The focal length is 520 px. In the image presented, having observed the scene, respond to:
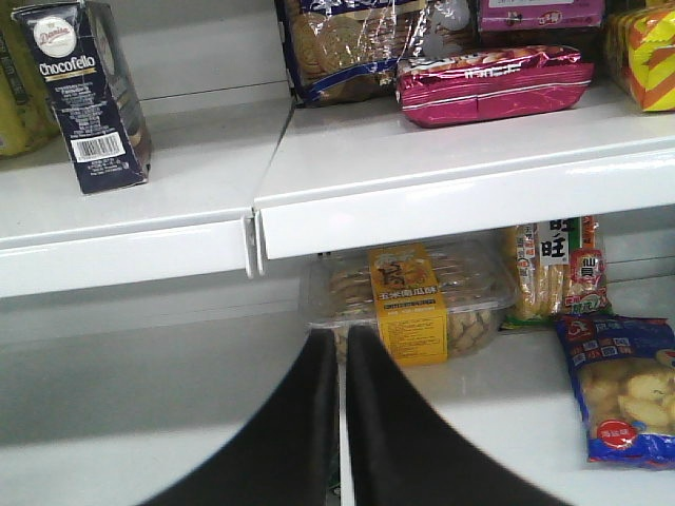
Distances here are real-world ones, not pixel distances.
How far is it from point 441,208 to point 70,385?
57.6 cm

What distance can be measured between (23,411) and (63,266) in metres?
0.427

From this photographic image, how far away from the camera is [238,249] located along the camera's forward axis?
0.297 m

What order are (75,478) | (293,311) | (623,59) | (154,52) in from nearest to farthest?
1. (623,59)
2. (75,478)
3. (154,52)
4. (293,311)

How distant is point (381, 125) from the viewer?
1.321 ft

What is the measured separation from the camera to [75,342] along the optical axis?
0.736 meters

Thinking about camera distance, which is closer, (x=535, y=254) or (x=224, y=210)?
(x=224, y=210)

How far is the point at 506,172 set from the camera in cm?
27.3

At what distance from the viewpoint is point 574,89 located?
33.8cm

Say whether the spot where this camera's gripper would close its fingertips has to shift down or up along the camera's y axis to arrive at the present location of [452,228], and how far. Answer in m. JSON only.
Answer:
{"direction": "up", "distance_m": 0.034}

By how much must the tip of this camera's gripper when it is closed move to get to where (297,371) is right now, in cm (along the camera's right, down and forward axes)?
(-0.7, -0.5, -2.6)

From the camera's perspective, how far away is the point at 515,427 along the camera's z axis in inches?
19.49

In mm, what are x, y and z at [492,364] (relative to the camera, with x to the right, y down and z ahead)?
(171, 142, 575)

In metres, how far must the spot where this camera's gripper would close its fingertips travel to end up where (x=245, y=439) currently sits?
0.049

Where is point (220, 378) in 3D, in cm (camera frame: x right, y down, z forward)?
(-13.7, 17.2, 62.4)

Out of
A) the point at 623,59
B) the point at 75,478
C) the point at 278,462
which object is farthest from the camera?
the point at 75,478

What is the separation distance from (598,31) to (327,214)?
10.26 inches

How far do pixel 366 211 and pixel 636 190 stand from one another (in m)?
0.137

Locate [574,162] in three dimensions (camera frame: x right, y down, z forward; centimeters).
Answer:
(12.2, -3.7, 27.0)

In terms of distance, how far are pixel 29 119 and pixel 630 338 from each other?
2.086ft

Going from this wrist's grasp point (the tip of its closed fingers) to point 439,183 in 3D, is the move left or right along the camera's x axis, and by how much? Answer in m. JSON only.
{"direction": "right", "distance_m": 0.054}

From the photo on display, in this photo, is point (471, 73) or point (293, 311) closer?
point (471, 73)

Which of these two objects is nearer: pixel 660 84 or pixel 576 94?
pixel 660 84

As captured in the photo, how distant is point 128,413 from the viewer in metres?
0.593

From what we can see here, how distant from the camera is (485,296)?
1.801ft

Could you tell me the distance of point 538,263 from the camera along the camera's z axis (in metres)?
0.602

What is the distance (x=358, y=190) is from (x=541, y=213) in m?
0.096
